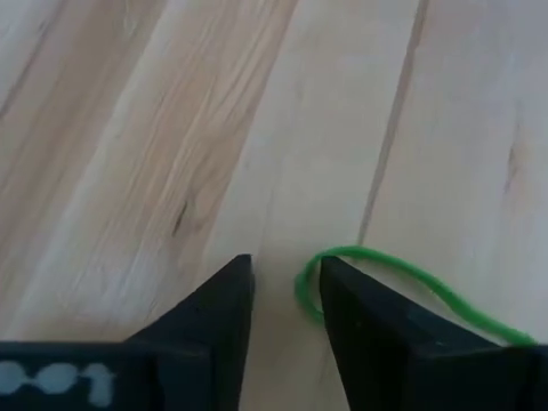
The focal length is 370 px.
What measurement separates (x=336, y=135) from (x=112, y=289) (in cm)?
8.4

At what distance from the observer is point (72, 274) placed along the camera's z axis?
4.04 inches

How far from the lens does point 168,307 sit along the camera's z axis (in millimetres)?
104

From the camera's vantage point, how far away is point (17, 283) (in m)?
0.100

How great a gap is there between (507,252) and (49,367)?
12.9 centimetres

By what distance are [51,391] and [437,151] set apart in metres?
0.124

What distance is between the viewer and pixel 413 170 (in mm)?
123

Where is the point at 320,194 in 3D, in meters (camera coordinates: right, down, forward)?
(0.014, -0.003, 0.117)

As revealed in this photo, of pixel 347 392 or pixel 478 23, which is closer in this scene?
pixel 347 392

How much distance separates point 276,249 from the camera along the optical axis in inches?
4.39

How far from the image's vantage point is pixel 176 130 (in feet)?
0.382

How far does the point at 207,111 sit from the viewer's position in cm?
11.9

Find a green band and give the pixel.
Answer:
(424, 277)

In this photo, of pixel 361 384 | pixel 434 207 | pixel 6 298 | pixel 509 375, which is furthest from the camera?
pixel 434 207

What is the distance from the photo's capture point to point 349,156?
0.398 feet

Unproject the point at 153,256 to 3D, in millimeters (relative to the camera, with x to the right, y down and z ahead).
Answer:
(-35, 15, 107)

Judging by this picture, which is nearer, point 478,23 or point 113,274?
point 113,274

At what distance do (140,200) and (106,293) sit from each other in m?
0.029
